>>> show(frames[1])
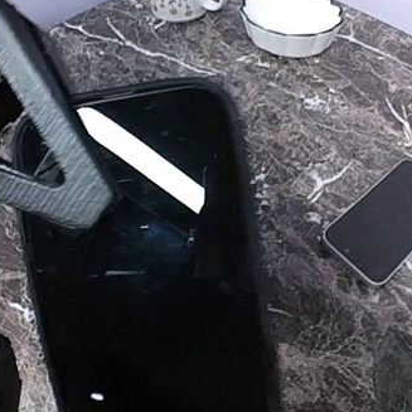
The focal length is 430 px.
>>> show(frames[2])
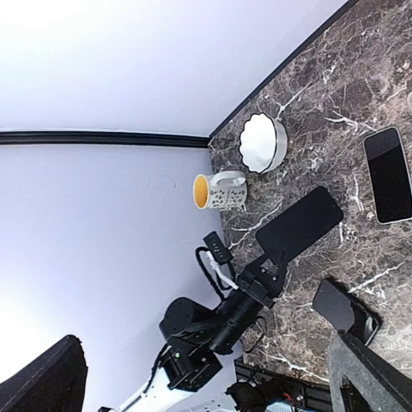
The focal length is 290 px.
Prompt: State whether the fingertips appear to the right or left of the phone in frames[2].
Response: left

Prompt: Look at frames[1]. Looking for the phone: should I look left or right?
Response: right

